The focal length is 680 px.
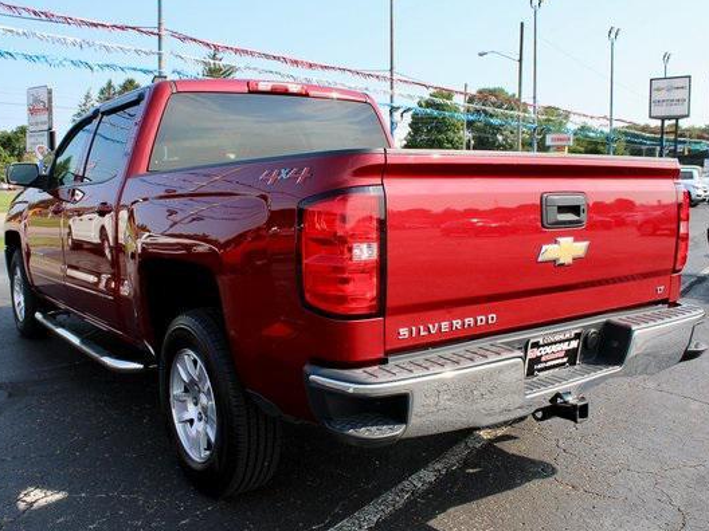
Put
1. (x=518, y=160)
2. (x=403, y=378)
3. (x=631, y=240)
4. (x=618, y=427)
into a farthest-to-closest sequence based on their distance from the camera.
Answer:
(x=618, y=427)
(x=631, y=240)
(x=518, y=160)
(x=403, y=378)

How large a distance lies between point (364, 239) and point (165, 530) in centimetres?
156

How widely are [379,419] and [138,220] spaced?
1827mm

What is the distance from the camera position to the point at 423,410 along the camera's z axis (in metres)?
2.42

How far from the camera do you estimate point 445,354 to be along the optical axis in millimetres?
2627

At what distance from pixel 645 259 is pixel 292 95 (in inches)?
95.1

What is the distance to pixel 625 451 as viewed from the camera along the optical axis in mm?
3744

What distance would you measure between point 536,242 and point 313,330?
3.56 ft

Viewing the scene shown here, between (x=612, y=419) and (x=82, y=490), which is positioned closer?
(x=82, y=490)

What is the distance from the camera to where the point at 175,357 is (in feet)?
11.0

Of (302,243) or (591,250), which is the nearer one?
(302,243)

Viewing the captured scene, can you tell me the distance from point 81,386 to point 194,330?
2253mm

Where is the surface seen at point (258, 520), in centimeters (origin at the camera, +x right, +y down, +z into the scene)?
(-42, 112, 294)

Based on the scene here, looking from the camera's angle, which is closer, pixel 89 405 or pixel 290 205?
pixel 290 205

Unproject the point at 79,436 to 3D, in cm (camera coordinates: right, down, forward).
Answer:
(-161, 100, 389)

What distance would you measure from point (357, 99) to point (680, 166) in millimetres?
2214

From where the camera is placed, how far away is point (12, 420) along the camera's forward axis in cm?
416

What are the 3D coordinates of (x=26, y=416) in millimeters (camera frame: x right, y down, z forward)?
(-2094, 964, 4231)

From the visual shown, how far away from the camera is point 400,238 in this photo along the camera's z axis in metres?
2.48

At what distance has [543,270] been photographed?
2965 mm

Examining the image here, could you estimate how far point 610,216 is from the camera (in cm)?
321

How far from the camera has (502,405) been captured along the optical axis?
8.62ft

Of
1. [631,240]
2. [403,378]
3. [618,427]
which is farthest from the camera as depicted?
[618,427]
